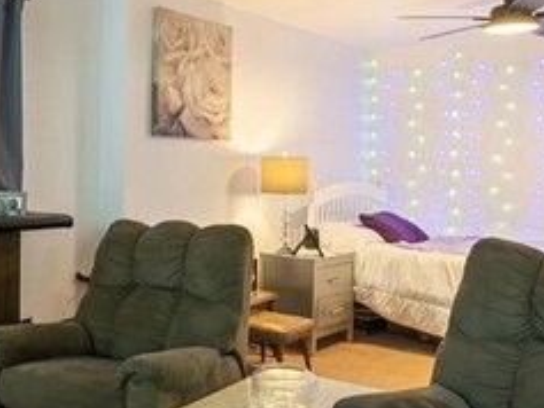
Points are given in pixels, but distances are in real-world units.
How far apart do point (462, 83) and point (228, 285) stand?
4266 mm

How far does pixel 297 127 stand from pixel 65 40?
8.19 feet

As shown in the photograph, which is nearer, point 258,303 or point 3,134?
point 3,134

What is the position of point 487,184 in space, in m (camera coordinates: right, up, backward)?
(1.78, 0.19, -6.41)

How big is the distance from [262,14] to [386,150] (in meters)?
2.21

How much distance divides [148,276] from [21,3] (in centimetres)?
163

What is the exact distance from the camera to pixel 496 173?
637cm

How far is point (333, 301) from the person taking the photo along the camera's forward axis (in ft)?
16.8

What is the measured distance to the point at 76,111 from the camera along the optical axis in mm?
3821

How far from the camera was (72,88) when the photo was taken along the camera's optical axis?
3777mm

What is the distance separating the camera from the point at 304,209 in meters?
5.69

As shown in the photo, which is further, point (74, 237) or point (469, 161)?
point (469, 161)

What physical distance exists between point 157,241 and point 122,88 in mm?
1222

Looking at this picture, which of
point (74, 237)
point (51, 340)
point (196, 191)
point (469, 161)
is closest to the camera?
point (51, 340)

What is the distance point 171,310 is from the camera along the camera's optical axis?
2972mm

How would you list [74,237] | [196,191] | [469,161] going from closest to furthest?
[74,237] < [196,191] < [469,161]

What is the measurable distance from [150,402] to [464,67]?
5.01 meters

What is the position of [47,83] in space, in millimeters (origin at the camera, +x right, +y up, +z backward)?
(-1292, 695, -3609)

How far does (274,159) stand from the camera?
193 inches

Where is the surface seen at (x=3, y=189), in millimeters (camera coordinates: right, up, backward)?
(-1406, 77, -3260)

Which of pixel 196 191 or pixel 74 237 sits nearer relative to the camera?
pixel 74 237

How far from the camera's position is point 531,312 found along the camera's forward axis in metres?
2.49

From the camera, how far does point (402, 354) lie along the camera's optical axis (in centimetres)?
508
